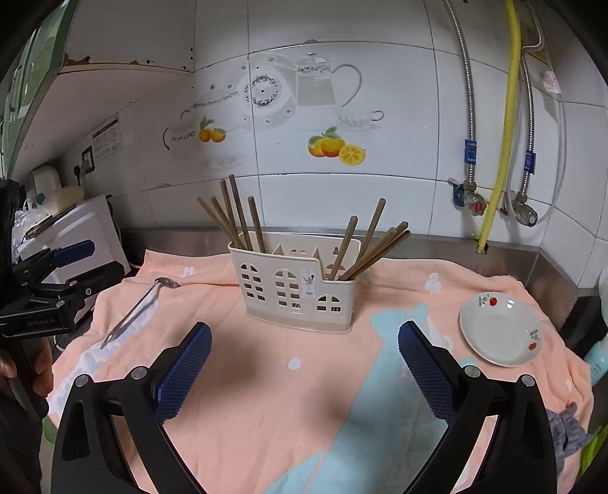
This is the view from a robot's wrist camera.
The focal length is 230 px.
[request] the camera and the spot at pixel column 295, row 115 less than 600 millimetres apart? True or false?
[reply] True.
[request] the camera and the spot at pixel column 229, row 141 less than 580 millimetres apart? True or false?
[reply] True.
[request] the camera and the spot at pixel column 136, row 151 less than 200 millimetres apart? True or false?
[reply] False.
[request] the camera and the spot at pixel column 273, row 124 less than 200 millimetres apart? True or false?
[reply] False.
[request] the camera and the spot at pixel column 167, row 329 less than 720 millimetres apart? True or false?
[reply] True.
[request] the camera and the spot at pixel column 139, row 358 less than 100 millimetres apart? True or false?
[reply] False.
